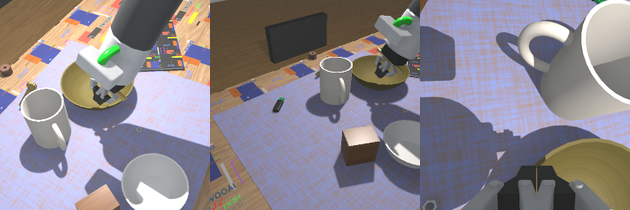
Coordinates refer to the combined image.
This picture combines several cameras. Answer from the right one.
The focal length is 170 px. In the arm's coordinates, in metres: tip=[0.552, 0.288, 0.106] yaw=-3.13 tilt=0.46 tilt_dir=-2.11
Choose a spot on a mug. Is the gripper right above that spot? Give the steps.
Mug: at (613, 55)
Where the gripper would land: (519, 159)
Offset right in the image ≈ 0.086 m
Offset up in the image ≈ 0.104 m
Image right, in the arm's axes = (cos(yaw), sin(yaw)) = (cos(-3.13), sin(-3.13)) = (-1.000, -0.012)
Image up, in the arm's axes = (-sin(yaw), cos(yaw)) = (0.012, -1.000)
Move = offset right · image right + offset up · image up = 0.086 · (-1.000, -0.012) + 0.104 · (0.012, -1.000) = (-0.085, -0.105) m
Goal = tip + move = (0.552, 0.288) + (-0.085, -0.105) = (0.467, 0.183) m
Length of the move = √((-0.085)² + (-0.105)²) = 0.135 m
Lined up (within 0.02 m)? 0.135 ≥ 0.02, so no
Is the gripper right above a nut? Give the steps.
Nut: at (431, 200)
Where the gripper would land: (519, 159)
Offset right in the image ≈ -0.072 m
Offset up in the image ≈ -0.030 m
Image right, in the arm's axes = (cos(yaw), sin(yaw)) = (cos(-3.13), sin(-3.13)) = (-1.000, -0.012)
Image up, in the arm's axes = (-sin(yaw), cos(yaw)) = (0.012, -1.000)
Move = offset right · image right + offset up · image up = -0.072 · (-1.000, -0.012) + (-0.030) · (0.012, -1.000) = (0.072, 0.031) m
Goal = tip + move = (0.552, 0.288) + (0.072, 0.031) = (0.624, 0.319) m
Length of the move = √(0.072² + 0.031²) = 0.078 m
Lined up (within 0.02 m)? 0.078 ≥ 0.02, so no
